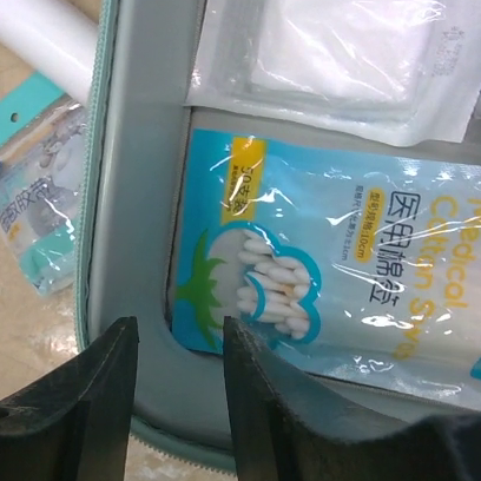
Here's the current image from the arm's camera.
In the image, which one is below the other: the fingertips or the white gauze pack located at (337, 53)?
The fingertips.
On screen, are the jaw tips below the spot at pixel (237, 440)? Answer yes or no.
No.
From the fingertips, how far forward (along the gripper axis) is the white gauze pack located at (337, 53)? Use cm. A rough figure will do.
Around 10 centimetres.
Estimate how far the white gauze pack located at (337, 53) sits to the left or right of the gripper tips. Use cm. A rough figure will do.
6 centimetres right.
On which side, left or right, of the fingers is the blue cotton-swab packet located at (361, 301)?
Right.
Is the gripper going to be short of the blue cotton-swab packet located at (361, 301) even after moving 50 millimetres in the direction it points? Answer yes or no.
No.
